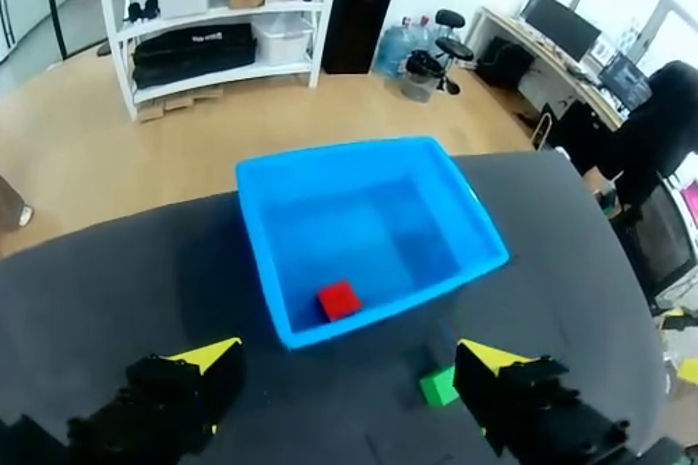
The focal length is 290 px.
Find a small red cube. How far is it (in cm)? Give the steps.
Pixel: (339, 300)
Edge pixels: (323, 308), (354, 292)
Size in pixels = √((354 − 323)² + (308 − 292)²) = 35 px
True size ≈ 3.0 cm
Distance from the camera = focal length × true size / size in pixels = 290 × 3.0 / 35 = 24.9 cm
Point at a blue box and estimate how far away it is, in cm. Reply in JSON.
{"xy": [383, 215], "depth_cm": 33.5}
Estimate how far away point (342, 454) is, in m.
0.21
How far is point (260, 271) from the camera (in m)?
0.20
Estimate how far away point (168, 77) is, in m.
1.17
